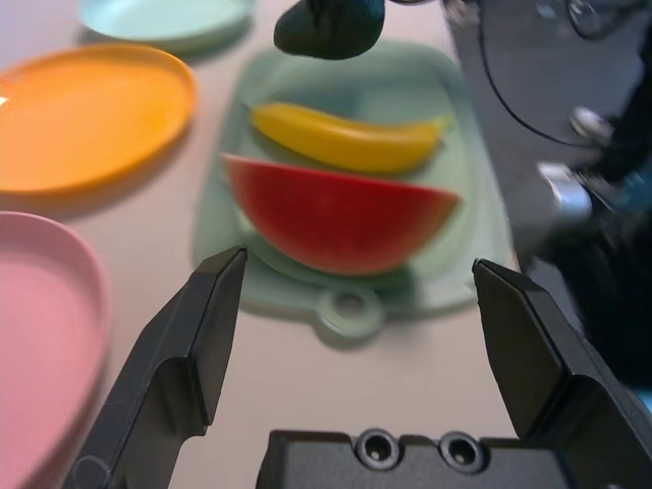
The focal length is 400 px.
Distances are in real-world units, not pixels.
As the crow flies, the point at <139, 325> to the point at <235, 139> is 6.9 inches.
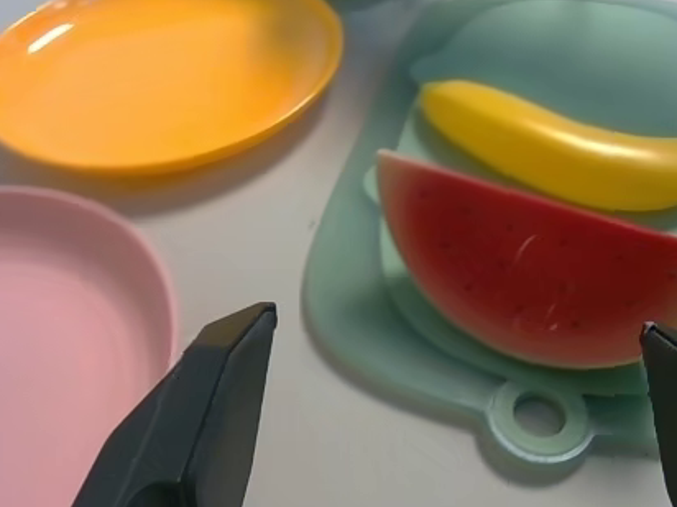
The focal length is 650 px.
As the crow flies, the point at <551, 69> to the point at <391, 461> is 10.4 inches.
